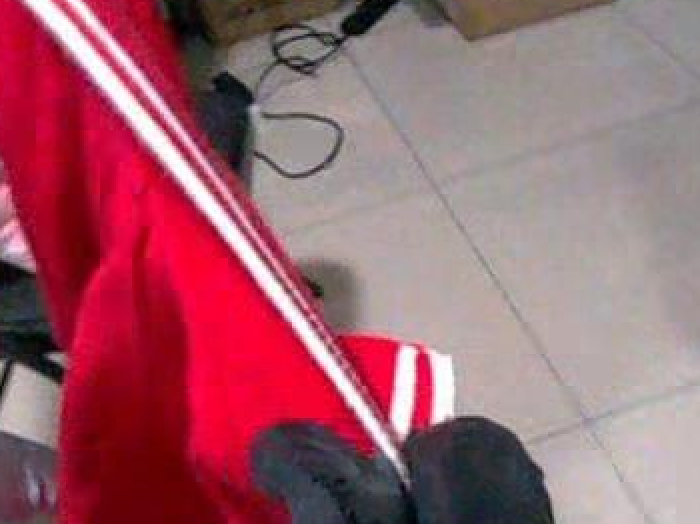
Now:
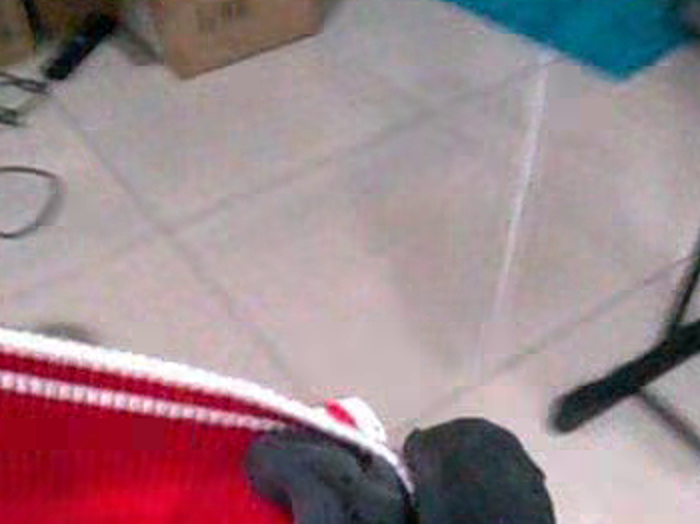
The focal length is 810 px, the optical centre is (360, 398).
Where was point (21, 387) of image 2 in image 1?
moved
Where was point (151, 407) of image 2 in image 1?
moved
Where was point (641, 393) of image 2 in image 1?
out of view
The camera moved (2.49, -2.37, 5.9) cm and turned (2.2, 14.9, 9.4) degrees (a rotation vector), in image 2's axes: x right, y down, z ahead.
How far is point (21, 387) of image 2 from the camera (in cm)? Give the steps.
In image 1: it moved, so can't triangulate
Depth by eye: about 8.8 cm
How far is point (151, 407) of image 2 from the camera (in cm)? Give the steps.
In image 1: it moved, so can't triangulate
Depth by eye: about 9.1 cm
